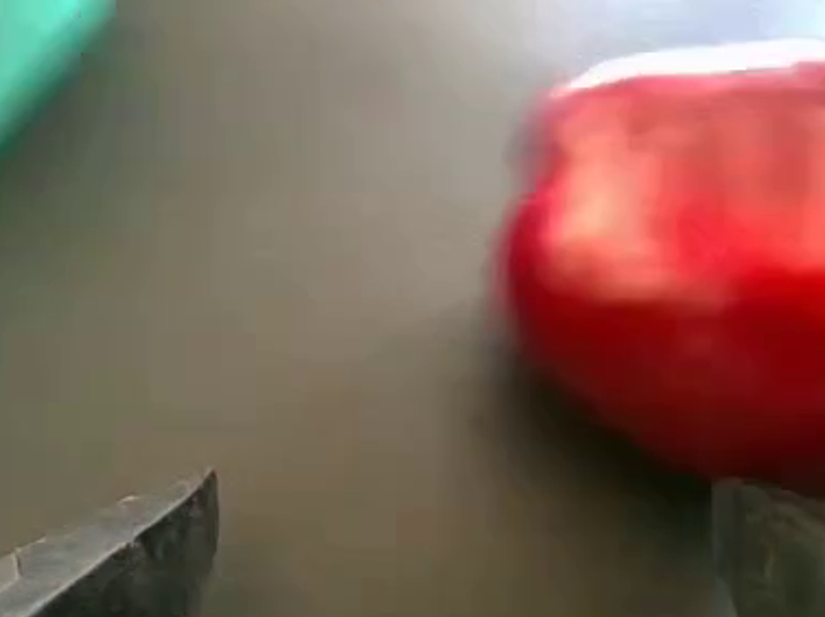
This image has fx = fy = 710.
- distance, fingertips to the produce at (x=802, y=259) (millimetres): 57
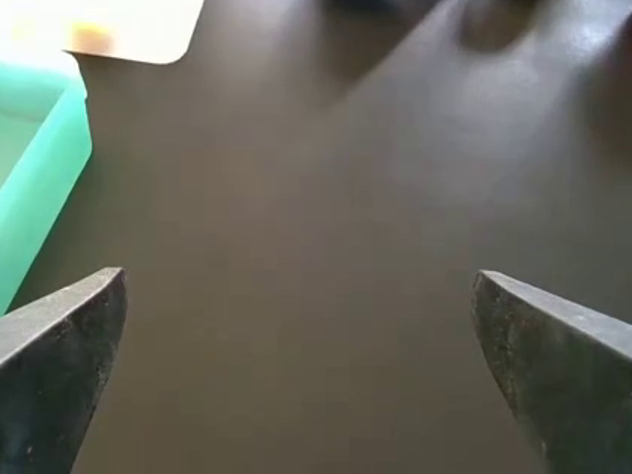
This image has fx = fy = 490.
- distance, fingertips to the teal basket at (x=59, y=130) (millimetres): 206
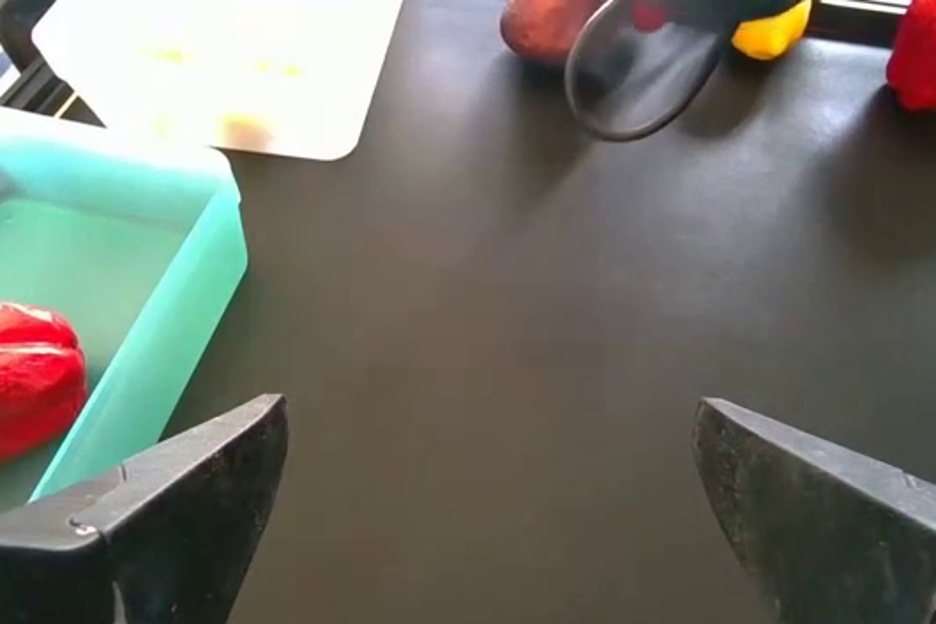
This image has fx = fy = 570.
- distance, fingertips to the teal basket at (x=136, y=266) (millimetres): 280
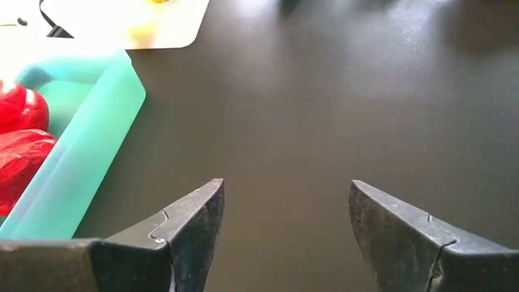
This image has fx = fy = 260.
- distance, fingertips to the teal basket at (x=82, y=154) (millimetres): 214
